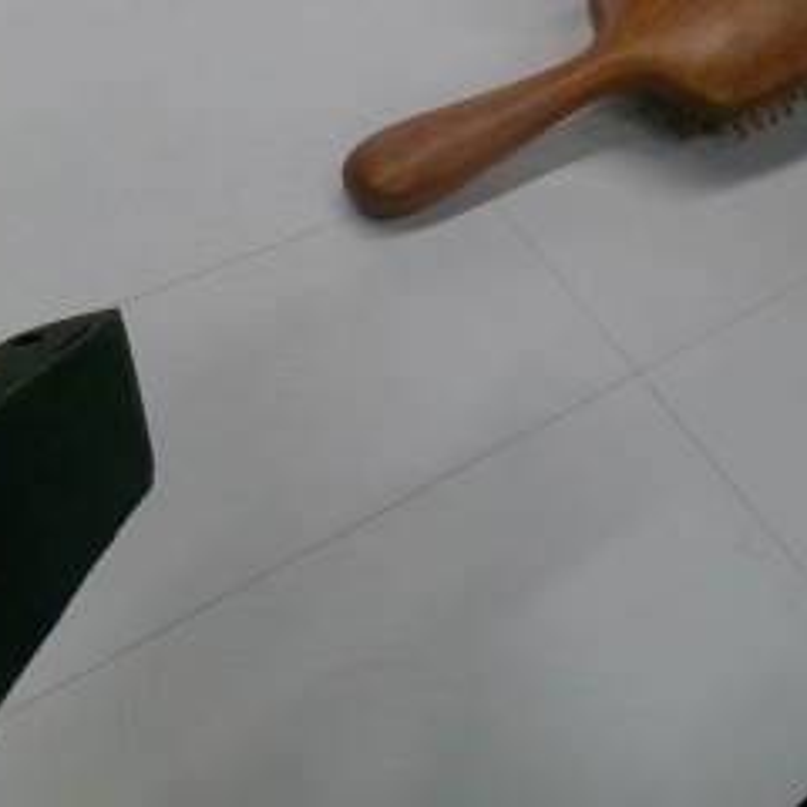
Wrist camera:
**Question:** Which way, right or left, should the robot turn its wrist to bring the wooden hairbrush to the middle of the picture?
**Answer:** right

**Question:** Where, left or right, would the wooden hairbrush be in a top-bottom flipped copy of the picture?
**Answer:** right

